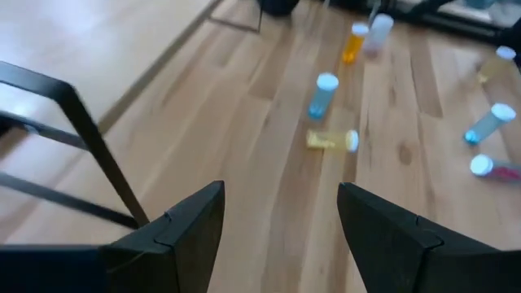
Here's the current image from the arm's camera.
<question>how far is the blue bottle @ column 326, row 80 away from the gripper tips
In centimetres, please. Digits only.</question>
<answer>26.6</answer>
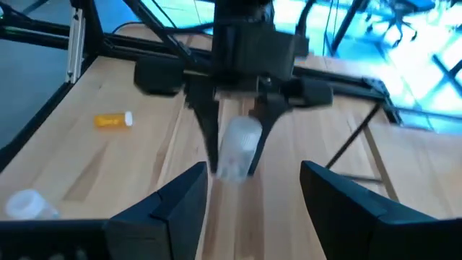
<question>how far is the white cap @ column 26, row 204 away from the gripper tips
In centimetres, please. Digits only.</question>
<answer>30.5</answer>
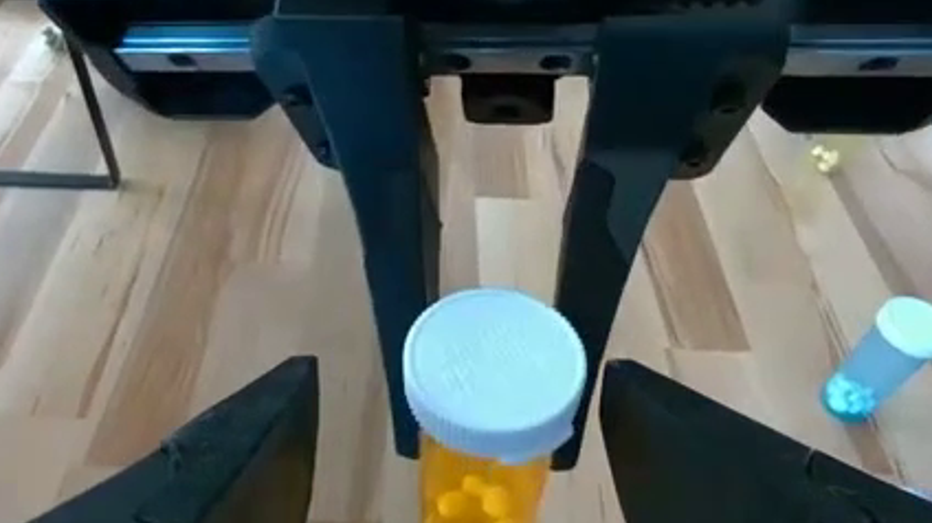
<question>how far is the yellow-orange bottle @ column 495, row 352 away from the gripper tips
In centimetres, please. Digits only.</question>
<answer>1.2</answer>
